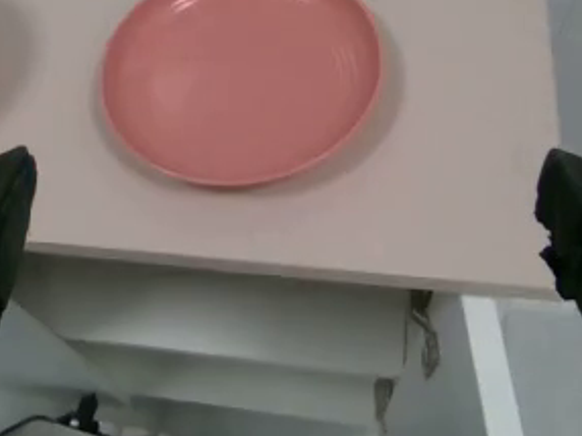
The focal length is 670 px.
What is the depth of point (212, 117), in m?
0.410
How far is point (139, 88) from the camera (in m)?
0.419
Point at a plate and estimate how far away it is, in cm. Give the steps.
Location: (239, 68)
Edge pixels: (100, 74), (381, 74)
Apparent span = 381 - 100 = 281 px
Actual span ≈ 17.0 cm
Depth = focal length · actual span / apparent span = 670 · 17.0 / 281 = 40.5 cm
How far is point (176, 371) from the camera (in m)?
0.973
